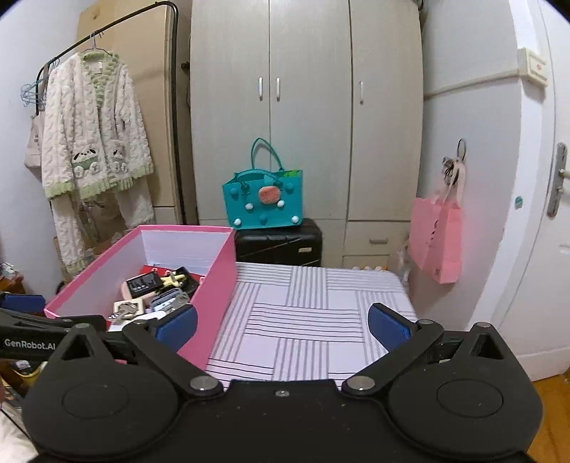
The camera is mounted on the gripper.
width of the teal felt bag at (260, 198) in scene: 30.6 cm.
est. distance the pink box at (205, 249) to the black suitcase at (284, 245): 57.9 cm.
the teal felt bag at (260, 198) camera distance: 98.5 cm.
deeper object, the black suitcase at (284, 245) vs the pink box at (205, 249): The black suitcase.
